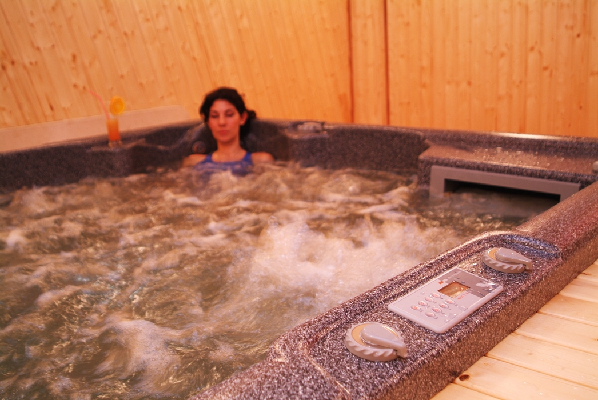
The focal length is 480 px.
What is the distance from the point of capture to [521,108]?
326 centimetres

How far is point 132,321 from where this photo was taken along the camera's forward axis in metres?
1.17

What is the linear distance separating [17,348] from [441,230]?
127 centimetres

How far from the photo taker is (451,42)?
3.43 metres

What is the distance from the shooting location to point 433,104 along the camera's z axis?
364cm

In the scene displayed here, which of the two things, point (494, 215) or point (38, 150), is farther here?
point (38, 150)

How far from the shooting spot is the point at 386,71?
3902 mm

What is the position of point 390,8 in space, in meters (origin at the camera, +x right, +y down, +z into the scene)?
(0.71, -1.48, 3.68)

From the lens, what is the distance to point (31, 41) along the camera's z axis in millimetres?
2512

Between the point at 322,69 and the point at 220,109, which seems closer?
the point at 220,109

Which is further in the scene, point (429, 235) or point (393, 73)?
point (393, 73)

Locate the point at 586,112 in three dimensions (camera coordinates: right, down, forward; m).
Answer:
(1.82, -0.56, 3.02)

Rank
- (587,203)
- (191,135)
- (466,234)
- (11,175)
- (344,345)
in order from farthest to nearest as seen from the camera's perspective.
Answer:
(191,135)
(11,175)
(466,234)
(587,203)
(344,345)

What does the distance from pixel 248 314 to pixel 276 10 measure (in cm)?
300

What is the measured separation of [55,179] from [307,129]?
4.24 ft

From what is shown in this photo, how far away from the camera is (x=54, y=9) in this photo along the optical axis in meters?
2.55

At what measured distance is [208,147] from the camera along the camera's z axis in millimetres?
2822

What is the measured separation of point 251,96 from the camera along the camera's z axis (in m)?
3.57

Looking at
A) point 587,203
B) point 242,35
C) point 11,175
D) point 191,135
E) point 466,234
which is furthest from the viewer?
point 242,35

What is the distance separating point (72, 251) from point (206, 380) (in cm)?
93

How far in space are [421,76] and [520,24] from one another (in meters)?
0.77

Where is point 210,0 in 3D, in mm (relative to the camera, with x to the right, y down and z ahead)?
(-597, -1338, 3197)

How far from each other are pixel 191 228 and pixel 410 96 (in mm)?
2516
